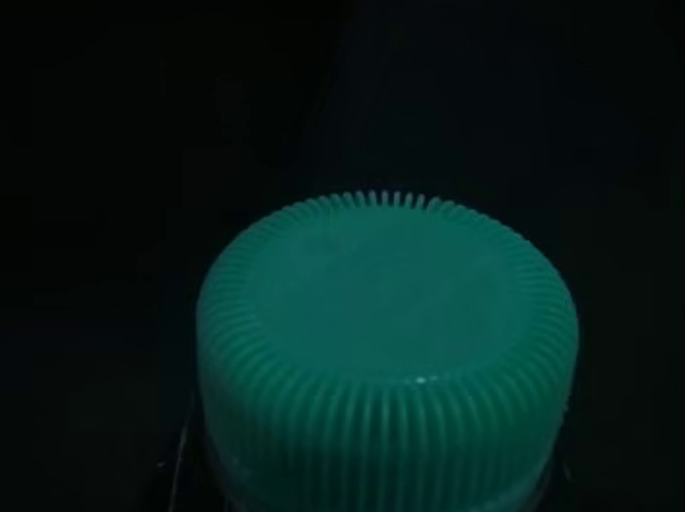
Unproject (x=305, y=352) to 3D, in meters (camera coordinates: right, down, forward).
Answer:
(-0.003, 0.007, 0.062)

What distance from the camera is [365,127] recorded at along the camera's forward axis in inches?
21.21

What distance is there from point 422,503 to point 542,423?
12 millimetres

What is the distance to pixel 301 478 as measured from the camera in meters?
0.06

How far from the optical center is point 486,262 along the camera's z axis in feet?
0.24

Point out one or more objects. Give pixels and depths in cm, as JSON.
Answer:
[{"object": "green ribbed cap", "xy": [385, 359], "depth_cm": 6.2}]

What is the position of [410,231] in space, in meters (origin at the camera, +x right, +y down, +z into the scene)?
(0.006, -0.002, 0.076)

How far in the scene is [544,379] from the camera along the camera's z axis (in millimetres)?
64

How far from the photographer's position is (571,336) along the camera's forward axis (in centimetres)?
7.0

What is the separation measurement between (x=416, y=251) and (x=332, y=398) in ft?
0.06

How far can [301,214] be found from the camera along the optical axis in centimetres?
7.8

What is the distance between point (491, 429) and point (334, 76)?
505mm

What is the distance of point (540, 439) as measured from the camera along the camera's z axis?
0.07 metres

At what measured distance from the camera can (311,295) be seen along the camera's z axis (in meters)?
0.07
